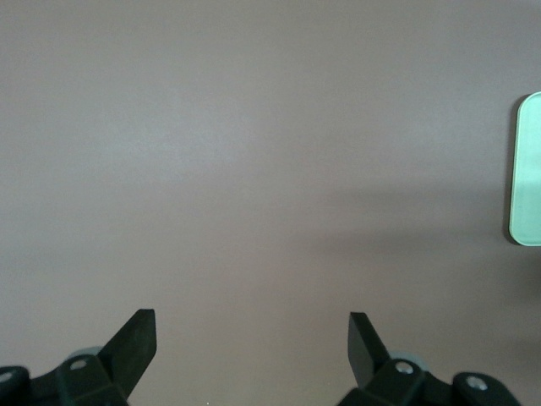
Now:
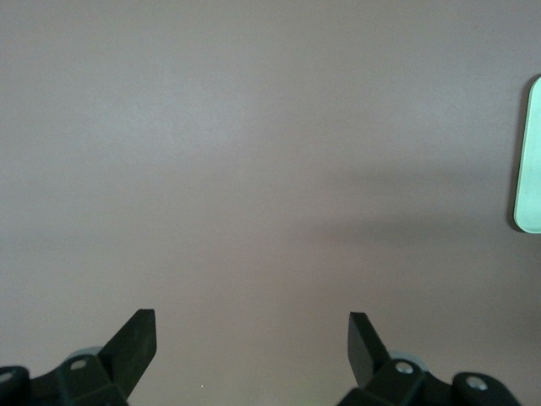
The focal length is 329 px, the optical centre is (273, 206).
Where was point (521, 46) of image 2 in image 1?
[507, 70]
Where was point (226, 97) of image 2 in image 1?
[230, 120]
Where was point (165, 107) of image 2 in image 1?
[173, 130]
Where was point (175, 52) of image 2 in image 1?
[183, 79]
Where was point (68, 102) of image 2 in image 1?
[81, 126]
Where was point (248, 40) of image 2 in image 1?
[252, 66]
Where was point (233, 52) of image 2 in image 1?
[238, 78]
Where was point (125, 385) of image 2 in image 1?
on the gripper
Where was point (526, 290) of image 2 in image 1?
[525, 302]
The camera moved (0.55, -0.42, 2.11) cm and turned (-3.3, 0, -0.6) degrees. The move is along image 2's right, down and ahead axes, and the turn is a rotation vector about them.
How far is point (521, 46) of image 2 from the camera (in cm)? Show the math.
Same point in image 1: (507, 70)
Lens distortion: small
With the camera's turn undone = (507, 70) rotated by (3.3, 0, 0.6) degrees = (515, 50)
Disparity in x = 515 - 521 = -6 px, too small to triangulate
Depth by eye ≈ 52.1 cm
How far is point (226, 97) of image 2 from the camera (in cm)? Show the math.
Same point in image 1: (230, 120)
Lens distortion: small
With the camera's turn undone = (230, 120) rotated by (3.3, 0, 0.6) degrees = (230, 99)
Disparity in x = 230 - 226 = 4 px, too small to triangulate
Depth by eye ≈ 55.0 cm
